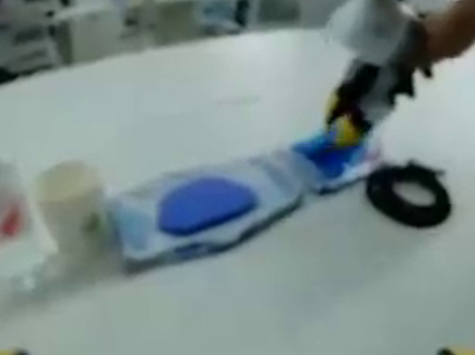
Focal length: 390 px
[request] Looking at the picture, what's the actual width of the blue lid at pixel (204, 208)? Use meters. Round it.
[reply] 0.11 meters wide.
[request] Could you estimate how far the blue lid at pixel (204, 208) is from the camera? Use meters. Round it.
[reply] The depth is 0.40 meters.
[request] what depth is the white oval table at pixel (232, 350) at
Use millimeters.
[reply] Roughly 271 millimeters.
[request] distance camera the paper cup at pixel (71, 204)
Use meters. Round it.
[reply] Somewhere near 0.31 meters.
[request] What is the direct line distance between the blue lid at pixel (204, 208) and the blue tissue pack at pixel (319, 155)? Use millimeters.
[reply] About 166 millimeters, straight-line.
